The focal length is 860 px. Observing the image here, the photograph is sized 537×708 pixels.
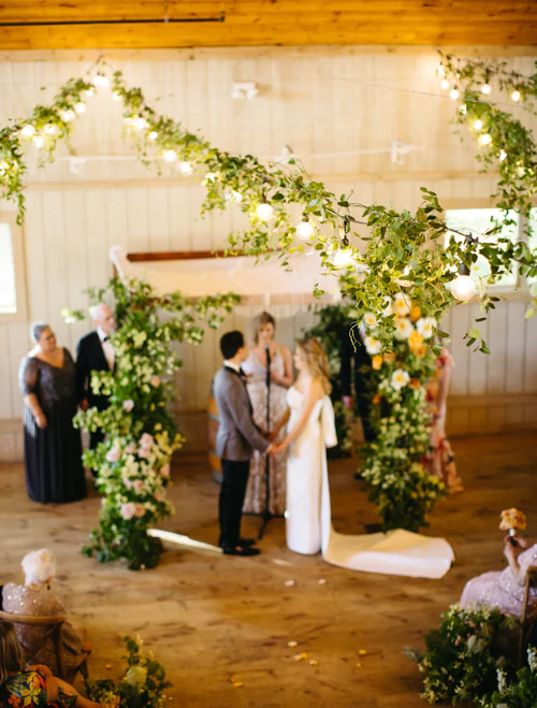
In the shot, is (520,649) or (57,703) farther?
(520,649)

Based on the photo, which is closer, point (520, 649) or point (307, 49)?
point (520, 649)

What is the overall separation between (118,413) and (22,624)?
6.79 ft

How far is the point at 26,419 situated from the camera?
699cm

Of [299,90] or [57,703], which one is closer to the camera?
[57,703]

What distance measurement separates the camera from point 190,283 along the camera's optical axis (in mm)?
7004

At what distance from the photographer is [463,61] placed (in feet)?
26.0

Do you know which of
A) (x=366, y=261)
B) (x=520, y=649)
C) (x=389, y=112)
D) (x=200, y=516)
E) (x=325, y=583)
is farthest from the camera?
(x=389, y=112)

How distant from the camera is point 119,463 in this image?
571 centimetres

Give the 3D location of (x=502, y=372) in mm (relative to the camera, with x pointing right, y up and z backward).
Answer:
(2304, -180, -8492)

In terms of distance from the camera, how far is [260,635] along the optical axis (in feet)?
16.0

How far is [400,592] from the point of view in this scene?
17.6 feet

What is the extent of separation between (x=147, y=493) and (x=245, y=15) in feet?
12.4

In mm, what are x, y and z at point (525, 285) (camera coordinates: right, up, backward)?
(2500, 668, -8367)

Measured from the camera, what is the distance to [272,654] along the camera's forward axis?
4.69 m

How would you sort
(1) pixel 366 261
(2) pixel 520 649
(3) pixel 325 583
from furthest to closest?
(3) pixel 325 583
(2) pixel 520 649
(1) pixel 366 261

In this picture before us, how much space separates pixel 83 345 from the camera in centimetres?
714

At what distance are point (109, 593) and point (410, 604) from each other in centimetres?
187

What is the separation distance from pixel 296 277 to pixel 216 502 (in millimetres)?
1934

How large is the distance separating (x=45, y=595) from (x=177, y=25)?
4819 millimetres

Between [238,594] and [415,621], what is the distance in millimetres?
1103

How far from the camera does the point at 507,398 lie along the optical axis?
8539 mm

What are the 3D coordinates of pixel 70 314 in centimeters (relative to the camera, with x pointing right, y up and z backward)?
(-166, 33, -721)
